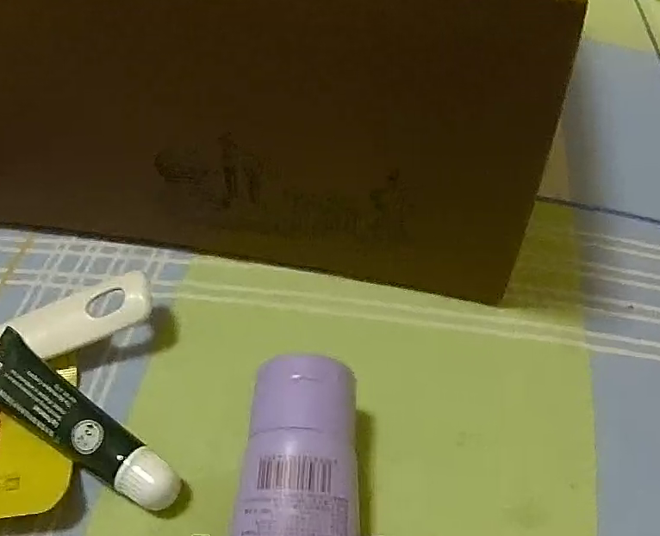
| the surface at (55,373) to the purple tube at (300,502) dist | 10.1 cm. |
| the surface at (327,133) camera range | 19.0 cm. |
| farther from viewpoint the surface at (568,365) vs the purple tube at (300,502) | The surface at (568,365). |
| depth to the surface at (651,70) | 36.0 cm. |
